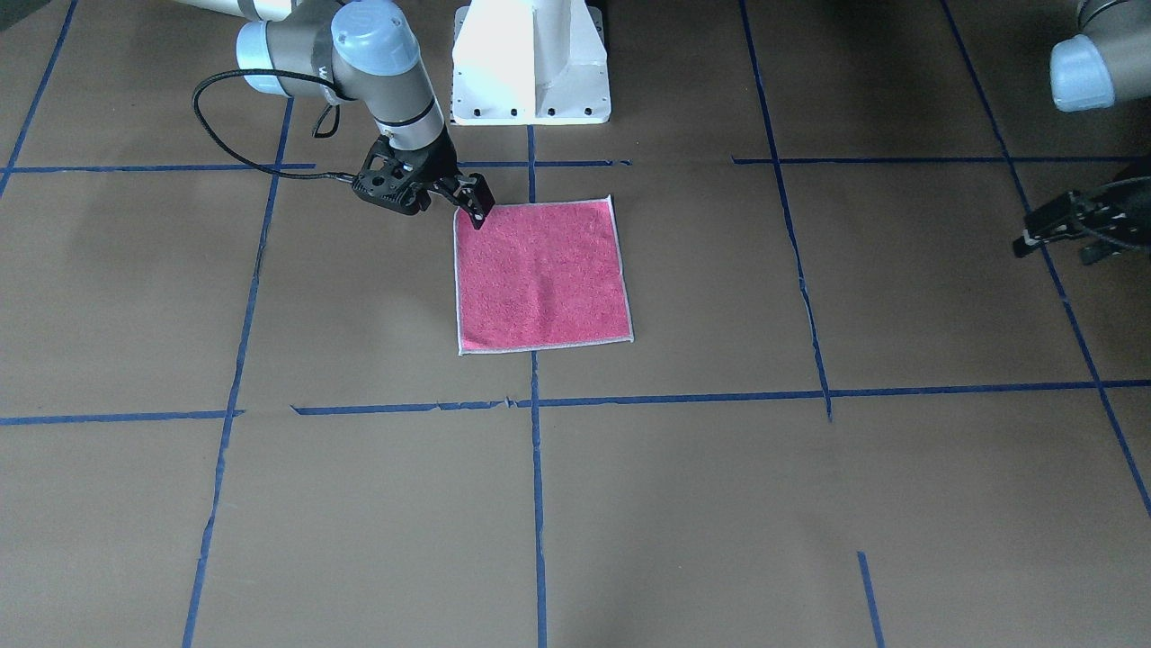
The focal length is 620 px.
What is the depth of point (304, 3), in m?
0.687
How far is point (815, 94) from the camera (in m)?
1.084
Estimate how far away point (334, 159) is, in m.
0.979
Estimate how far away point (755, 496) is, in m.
0.799
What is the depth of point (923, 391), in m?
0.870
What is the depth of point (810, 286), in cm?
92.6
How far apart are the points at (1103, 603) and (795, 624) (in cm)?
38.8
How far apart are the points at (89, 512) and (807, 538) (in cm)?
88.1
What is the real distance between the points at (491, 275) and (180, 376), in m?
0.437
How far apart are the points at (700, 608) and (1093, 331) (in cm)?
72.1
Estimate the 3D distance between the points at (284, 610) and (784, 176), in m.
0.934
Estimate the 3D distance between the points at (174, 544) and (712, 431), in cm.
68.1
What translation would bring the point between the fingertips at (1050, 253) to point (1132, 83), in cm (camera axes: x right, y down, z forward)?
-2.1, -14.9, -13.3
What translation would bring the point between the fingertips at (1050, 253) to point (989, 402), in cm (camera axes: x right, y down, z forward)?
1.2, 19.3, 12.8
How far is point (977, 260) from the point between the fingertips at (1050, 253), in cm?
23.6
